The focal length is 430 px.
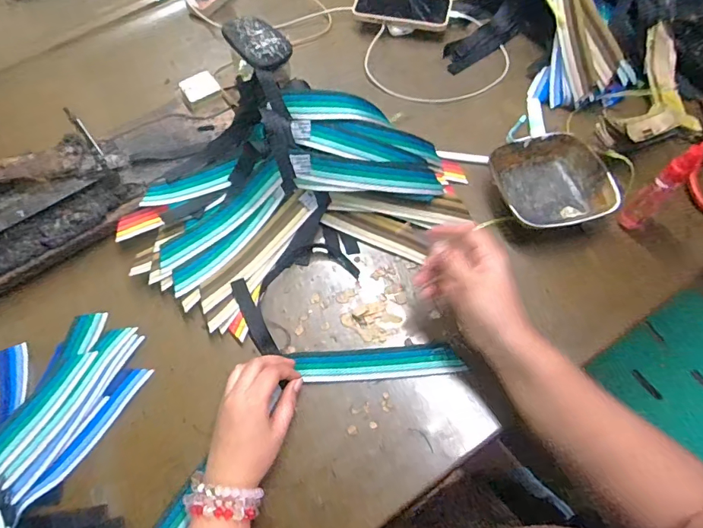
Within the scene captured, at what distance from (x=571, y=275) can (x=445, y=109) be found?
28.8cm

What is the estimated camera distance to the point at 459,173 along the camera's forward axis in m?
0.579

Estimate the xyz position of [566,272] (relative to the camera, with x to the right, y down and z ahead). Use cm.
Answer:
(24.9, 1.0, 52.5)

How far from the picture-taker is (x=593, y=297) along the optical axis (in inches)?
20.37

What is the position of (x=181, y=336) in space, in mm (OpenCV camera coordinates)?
(-196, 83, 484)

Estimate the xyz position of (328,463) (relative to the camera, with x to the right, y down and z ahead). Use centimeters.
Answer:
(-2.3, 19.7, 42.6)

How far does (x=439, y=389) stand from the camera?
45.4cm

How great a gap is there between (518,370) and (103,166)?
495mm

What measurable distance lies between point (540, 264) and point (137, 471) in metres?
0.496

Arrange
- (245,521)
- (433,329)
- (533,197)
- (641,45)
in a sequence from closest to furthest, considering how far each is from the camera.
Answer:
(245,521)
(433,329)
(533,197)
(641,45)

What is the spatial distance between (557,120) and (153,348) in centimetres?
61.8

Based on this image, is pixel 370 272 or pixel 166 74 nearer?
pixel 370 272

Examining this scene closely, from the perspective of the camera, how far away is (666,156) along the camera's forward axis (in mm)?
567

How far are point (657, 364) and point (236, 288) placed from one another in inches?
29.22

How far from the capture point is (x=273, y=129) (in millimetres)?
469

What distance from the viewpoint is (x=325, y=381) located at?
0.459m

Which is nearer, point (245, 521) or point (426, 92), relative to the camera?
point (245, 521)

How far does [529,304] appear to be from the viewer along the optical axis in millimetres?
525

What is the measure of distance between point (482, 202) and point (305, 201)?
228 mm

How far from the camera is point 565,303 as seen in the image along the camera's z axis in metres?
0.512

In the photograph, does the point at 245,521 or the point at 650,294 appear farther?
the point at 650,294

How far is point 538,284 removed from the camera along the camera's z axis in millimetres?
517

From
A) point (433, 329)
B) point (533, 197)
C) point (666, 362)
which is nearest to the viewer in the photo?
point (433, 329)
